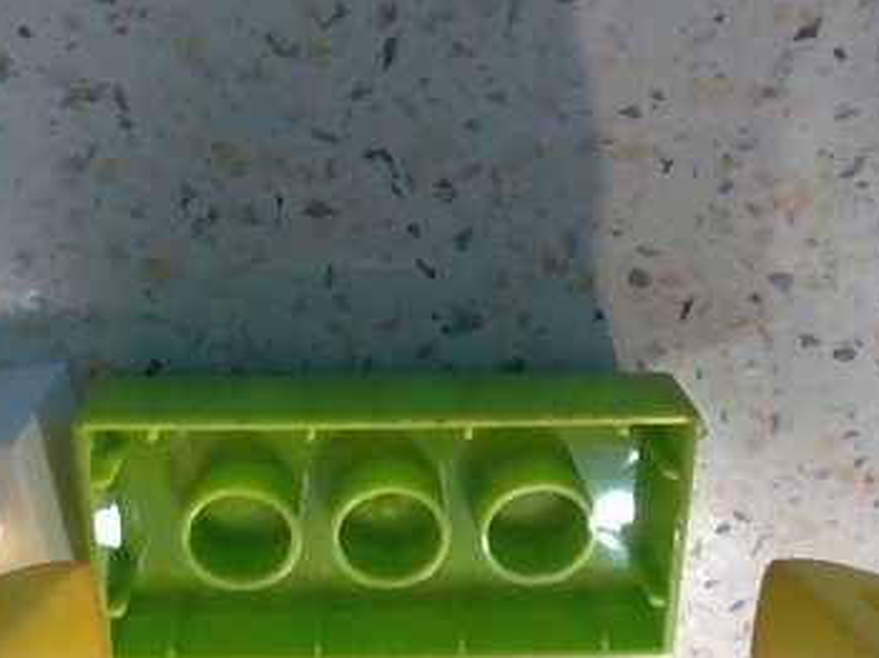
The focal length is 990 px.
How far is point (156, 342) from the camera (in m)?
0.111
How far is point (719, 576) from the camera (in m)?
0.124
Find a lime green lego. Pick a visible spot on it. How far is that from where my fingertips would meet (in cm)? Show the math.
Where the fingertips would meet: pixel (430, 613), depth: about 9.3 cm
Lime green lego: pixel (292, 521), depth: about 10.4 cm
Ahead = object depth - fingertip depth = 10.4 - 9.3 = 1.1 cm
Right of the fingertips: about -1.4 cm
Down from the fingertips: about -0.6 cm
Straight-line distance = sqrt(ahead^2 + right^2 + down^2) = sqrt(1.1^2 + (-1.4)^2 + (-0.6)^2) = 1.9 cm
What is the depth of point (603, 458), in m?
0.110
